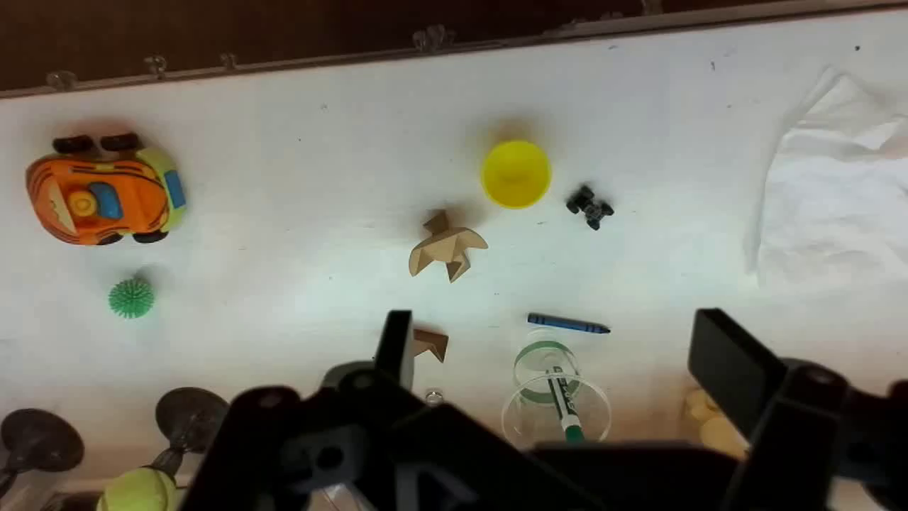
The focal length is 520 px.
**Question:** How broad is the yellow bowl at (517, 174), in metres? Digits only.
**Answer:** 0.061

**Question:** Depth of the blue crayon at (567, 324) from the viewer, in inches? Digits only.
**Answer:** 20.9

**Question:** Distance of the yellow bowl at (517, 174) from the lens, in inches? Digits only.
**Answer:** 17.9

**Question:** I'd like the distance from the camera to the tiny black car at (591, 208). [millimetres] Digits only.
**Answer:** 473

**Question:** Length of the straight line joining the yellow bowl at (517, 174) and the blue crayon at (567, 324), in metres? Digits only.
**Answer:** 0.172

